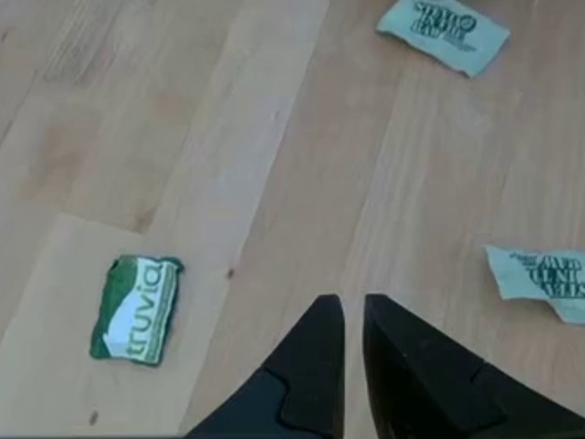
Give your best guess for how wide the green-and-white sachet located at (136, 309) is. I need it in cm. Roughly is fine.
3
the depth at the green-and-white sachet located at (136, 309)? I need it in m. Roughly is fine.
0.24
